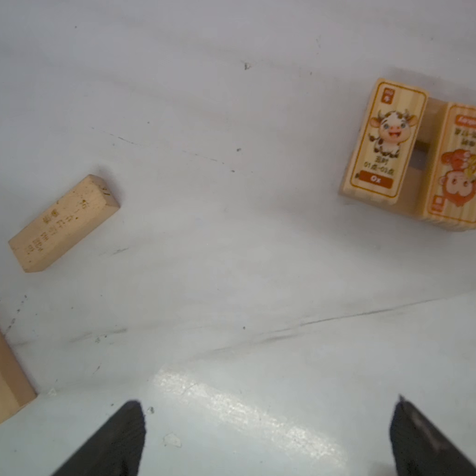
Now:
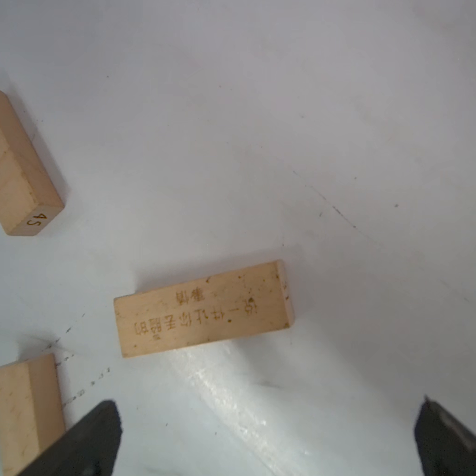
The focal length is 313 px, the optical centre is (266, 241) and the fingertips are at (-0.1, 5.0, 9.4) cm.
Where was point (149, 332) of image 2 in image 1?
[35, 249]
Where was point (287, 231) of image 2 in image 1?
[98, 160]
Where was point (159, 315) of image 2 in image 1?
[37, 236]
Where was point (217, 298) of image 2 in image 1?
[66, 209]
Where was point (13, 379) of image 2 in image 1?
out of view
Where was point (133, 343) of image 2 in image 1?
[28, 260]
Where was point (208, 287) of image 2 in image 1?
[59, 206]
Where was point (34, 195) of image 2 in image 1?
out of view
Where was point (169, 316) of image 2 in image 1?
[43, 233]
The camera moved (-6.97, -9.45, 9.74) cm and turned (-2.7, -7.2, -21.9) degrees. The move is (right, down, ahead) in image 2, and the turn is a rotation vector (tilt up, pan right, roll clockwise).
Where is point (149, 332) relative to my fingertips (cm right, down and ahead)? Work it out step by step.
Same point in image 1: (35, 249)
Lens distortion: small
Without the rotation = (35, 249) rotated by (2.7, 7.2, 21.9) degrees = (104, 161)
Parallax in y = 161 - 332 = -171 px
Pixels from centre = 161 - 241 = -80 px
Depth = (focal length * move down - pixels from centre * move ahead) / parallax = (313 * (-9.45) - (-80) * 9.74) / (-171) = (-2957.85 - (-779.2)) / (-171) = -2178.65 / (-171) = 12.7 cm
Right of the camera: about -4.7 cm
Down from the camera: about 3.5 cm
From the fingertips = (right, down, depth) - fingertips = (-4.7, 3.5, 12.7) - (-0.1, 5.0, 9.4) = (-4.6, -1.5, 3.3) cm
If I closed now, would that point be between the fingertips? no
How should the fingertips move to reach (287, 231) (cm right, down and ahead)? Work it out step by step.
Same point in image 1: (98, 160)
Lens distortion: small
Without the rotation = (98, 160) rotated by (2.7, 7.2, 21.9) degrees = (185, 101)
Parallax in y = 101 - 231 = -130 px
Pixels from centre = 101 - 241 = -140 px
Depth = (focal length * move down - pixels from centre * move ahead) / parallax = (313 * (-9.45) - (-140) * 9.74) / (-130) = (-2957.85 - (-1363.6)) / (-130) = -1594.25 / (-130) = 12.3 cm
Right of the camera = (x - centre x) * depth / focal length = (287 - 266) * 12.3 / 313 = 0.8 cm
Down from the camera = (y - centre y) * depth / focal length = (231 - 241) * 12.3 / 313 = -0.4 cm
From the fingertips = (right, down, depth) - fingertips = (0.8, -0.4, 12.3) - (-0.1, 5.0, 9.4) = (0.9, -5.4, 2.9) cm
If I closed now, would that point be between the fingertips? no
